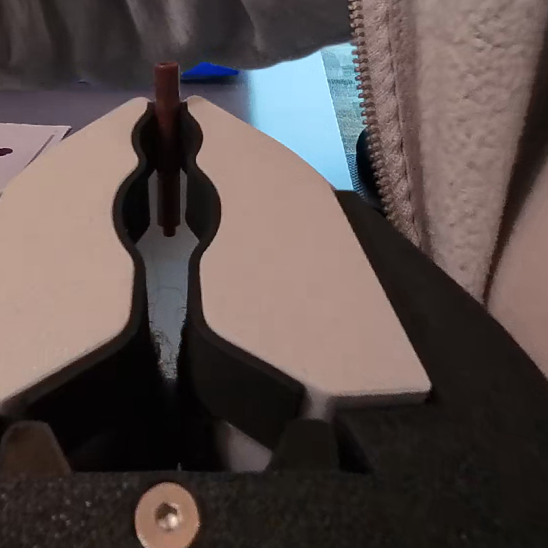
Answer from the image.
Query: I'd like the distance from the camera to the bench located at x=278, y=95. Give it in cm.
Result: 43.7 centimetres.
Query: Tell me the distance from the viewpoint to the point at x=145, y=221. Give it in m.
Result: 0.106 metres.
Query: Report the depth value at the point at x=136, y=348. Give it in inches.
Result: 2.9 inches.
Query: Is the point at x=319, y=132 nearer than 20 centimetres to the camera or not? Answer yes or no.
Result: No.
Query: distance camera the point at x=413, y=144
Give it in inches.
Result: 6.0 inches.
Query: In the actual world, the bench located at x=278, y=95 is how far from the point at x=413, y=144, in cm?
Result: 30.8 centimetres.
